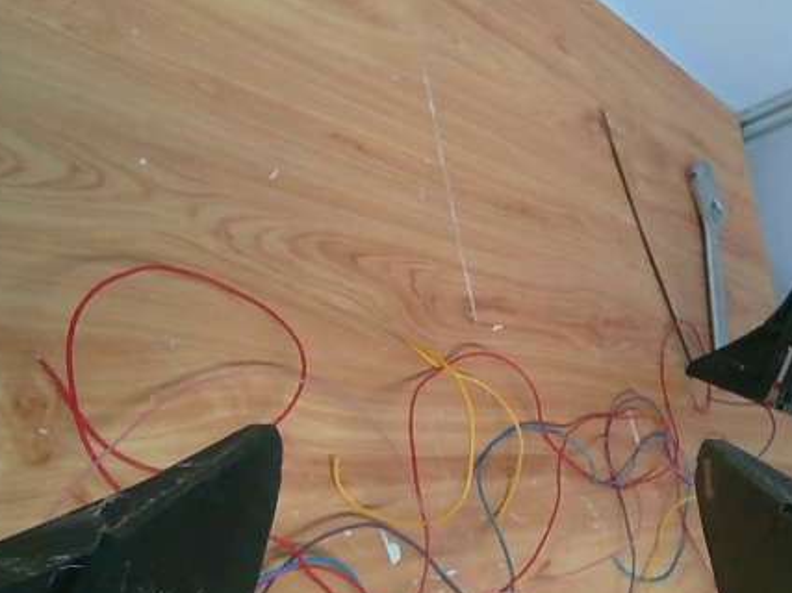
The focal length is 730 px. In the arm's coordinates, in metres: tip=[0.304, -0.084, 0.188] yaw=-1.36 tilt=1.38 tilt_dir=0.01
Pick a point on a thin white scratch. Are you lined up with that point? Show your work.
Thin white scratch: pixel (421, 67)
Going straight down, the gripper lands at: (142, 539)
Error right in the image ≈ 0.106 m
Error up in the image ≈ 0.309 m
Image right, in the arm's axes = (cos(yaw), sin(yaw)) = (cos(-1.36), sin(-1.36)) = (0.209, -0.978)
Image up, in the arm's axes = (-sin(yaw), cos(yaw)) = (0.978, 0.209)
Move = error right * image right + error up * image up = 0.106 * (0.209, -0.978) + 0.309 * (0.978, 0.209) = (0.324, -0.039) m
Goal = tip + move = (0.304, -0.084) + (0.324, -0.039) = (0.628, -0.123) m
Length of the move = sqrt(0.324^2 + (-0.039)^2) = 0.326 m
Lined up (within 0.02 m)? 0.326 >= 0.02, so no
